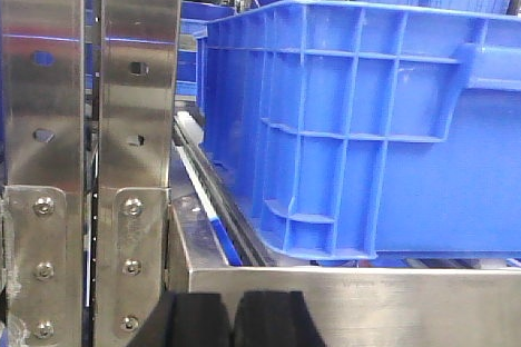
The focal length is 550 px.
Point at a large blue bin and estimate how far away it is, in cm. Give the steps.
Position in the image: (402, 131)
Edges: (395, 7), (395, 255)
Size in the image = 255 - 7 = 248 px
Physical size ≈ 17.6 cm
Distance from the camera = focal length × physical size / size in the image = 550 × 17.6 / 248 = 39.0 cm
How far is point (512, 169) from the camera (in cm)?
38.8
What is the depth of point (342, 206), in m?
0.386
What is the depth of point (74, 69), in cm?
36.2
